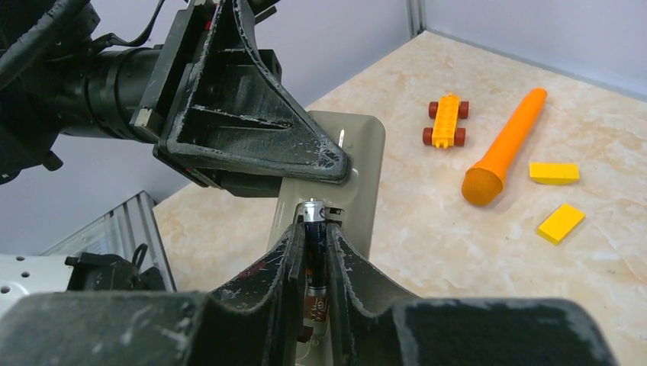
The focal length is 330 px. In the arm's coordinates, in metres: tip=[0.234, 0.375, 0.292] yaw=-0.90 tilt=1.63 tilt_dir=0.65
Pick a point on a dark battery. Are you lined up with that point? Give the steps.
Dark battery: pixel (314, 255)
Spot straight below the gripper: (314, 230)
Error right in the picture ≈ 0.001 m
Error up in the picture ≈ -0.016 m
Picture right, in the arm's axes = (cos(yaw), sin(yaw)) = (cos(-0.90), sin(-0.90)) = (0.622, -0.783)
Picture up, in the arm's axes = (-sin(yaw), cos(yaw)) = (0.783, 0.622)
Move = error right * picture right + error up * picture up = 0.001 * (0.622, -0.783) + (-0.016) * (0.783, 0.622) = (-0.012, -0.011) m
Target = tip + move = (0.234, 0.375) + (-0.012, -0.011) = (0.222, 0.364) m
Length of the move = sqrt((-0.012)^2 + (-0.011)^2) = 0.016 m
Lined up (within 0.02 m)? 0.016 < 0.02, so yes
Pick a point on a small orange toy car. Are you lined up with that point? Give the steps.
Small orange toy car: pixel (445, 123)
Spot straight below the gripper: (314, 230)
Error right in the picture ≈ 0.139 m
Error up in the picture ≈ 0.335 m
Picture right, in the arm's axes = (cos(yaw), sin(yaw)) = (cos(-0.90), sin(-0.90)) = (0.622, -0.783)
Picture up, in the arm's axes = (-sin(yaw), cos(yaw)) = (0.783, 0.622)
Move = error right * picture right + error up * picture up = 0.139 * (0.622, -0.783) + 0.335 * (0.783, 0.622) = (0.349, 0.100) m
Target = tip + move = (0.234, 0.375) + (0.349, 0.100) = (0.583, 0.475) m
Length of the move = sqrt(0.349^2 + 0.100^2) = 0.363 m
Lined up (within 0.02 m)? 0.363 >= 0.02, so no
